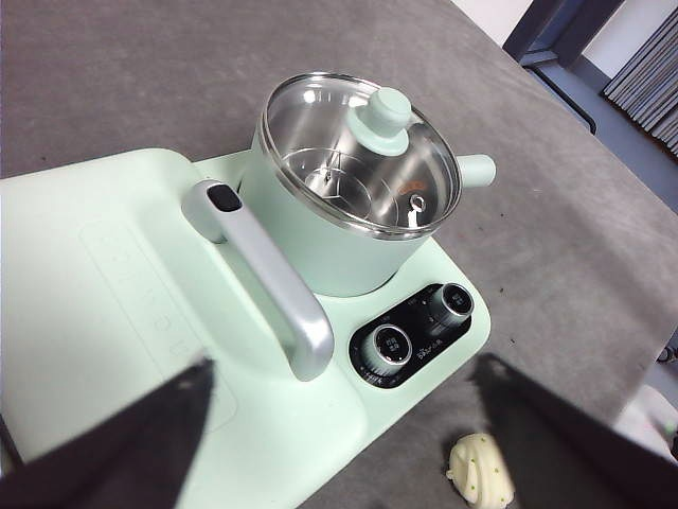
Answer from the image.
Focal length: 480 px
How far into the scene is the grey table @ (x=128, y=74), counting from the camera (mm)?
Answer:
506 millimeters
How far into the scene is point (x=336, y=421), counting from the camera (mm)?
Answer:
284 millimeters
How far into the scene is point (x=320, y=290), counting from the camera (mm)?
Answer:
366 millimeters
